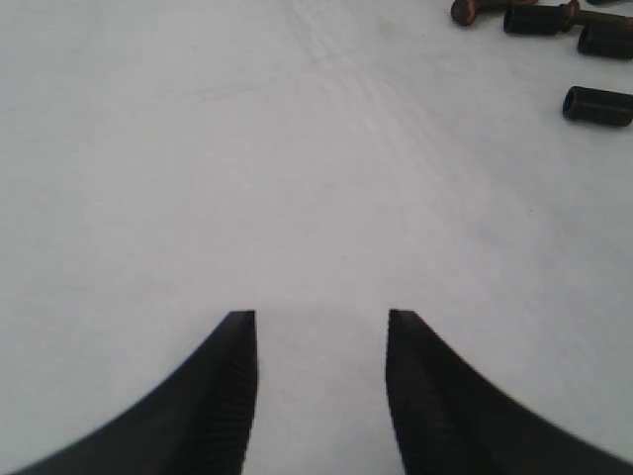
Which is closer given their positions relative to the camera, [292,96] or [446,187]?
[446,187]

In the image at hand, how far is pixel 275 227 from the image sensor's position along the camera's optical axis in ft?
0.766

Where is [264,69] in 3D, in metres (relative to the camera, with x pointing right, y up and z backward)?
(-0.033, 0.091, -0.306)

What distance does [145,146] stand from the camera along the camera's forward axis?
264 mm

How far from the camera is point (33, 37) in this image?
12.61 inches

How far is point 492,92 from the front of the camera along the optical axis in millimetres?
295

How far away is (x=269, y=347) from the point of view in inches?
7.77

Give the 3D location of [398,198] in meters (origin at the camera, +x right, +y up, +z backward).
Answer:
(0.041, 0.009, -0.245)

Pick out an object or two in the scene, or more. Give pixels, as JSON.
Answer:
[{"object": "bolts", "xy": [466, 11]}]

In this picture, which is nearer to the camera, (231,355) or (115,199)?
(231,355)

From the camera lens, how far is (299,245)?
0.227 meters

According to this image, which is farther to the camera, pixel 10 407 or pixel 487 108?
pixel 487 108

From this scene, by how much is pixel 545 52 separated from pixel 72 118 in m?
0.293

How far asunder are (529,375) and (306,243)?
0.107 metres

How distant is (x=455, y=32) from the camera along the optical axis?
1.094ft

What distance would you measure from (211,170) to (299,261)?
2.85 inches

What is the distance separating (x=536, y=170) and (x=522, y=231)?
0.140 feet

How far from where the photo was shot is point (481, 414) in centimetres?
7.3
